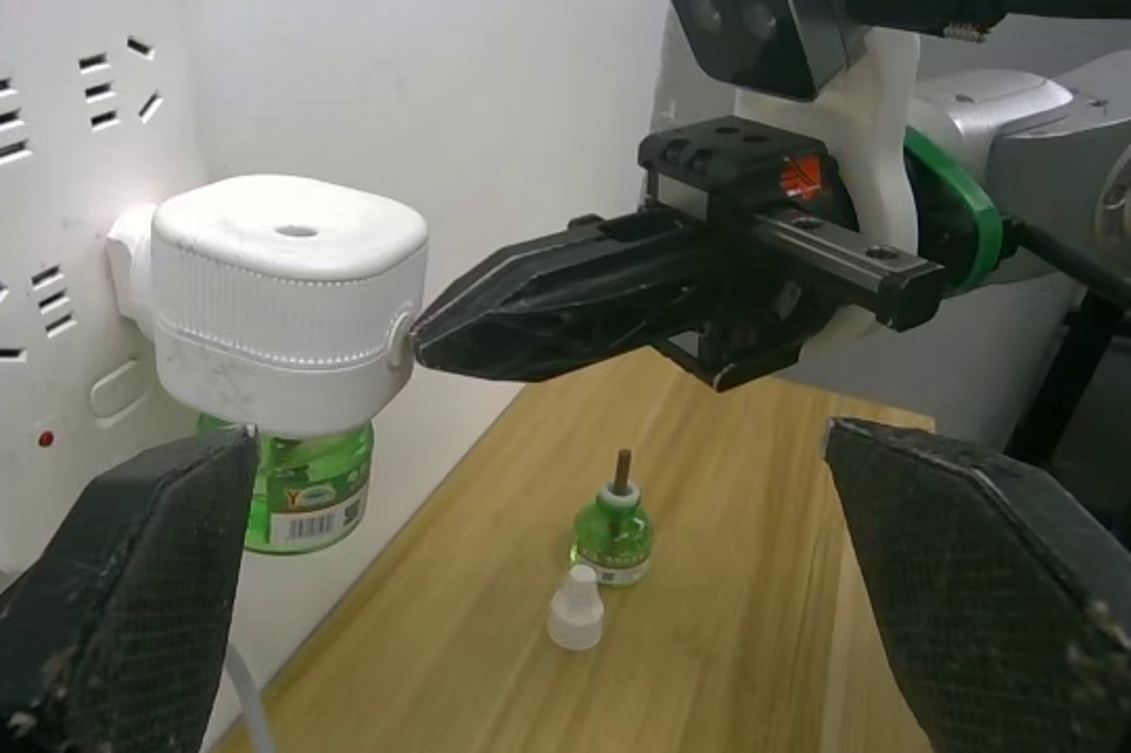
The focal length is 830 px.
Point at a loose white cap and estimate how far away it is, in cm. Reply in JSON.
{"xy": [573, 609], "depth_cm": 40.2}
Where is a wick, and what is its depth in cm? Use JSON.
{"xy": [621, 471], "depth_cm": 42.3}
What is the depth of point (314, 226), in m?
0.177
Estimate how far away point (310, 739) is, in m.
0.350
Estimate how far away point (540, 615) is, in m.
0.424
